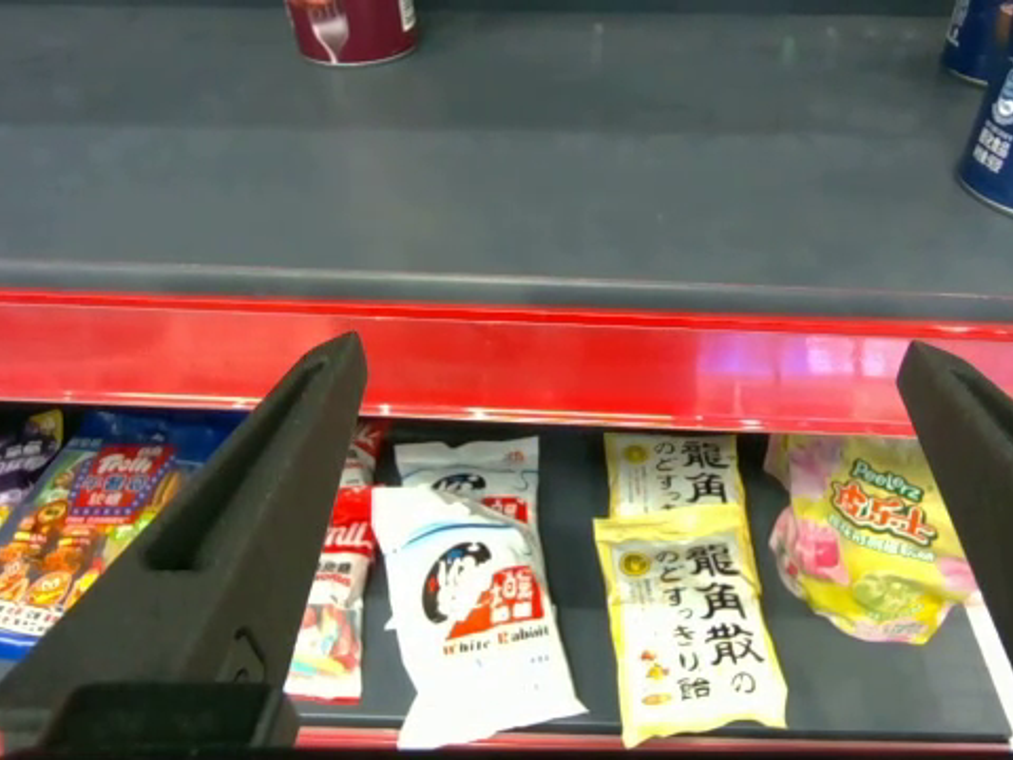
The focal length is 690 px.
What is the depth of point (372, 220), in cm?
22.1
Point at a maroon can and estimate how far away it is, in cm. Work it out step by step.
Position in the image: (355, 32)
Opposite edges: (294, 32), (414, 32)
Apparent size = 414 - 294 = 120 px
True size ≈ 5.3 cm
Depth = focal length · true size / apparent size = 690 · 5.3 / 120 = 30.5 cm
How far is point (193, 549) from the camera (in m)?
0.082
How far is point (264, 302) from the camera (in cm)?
19.8
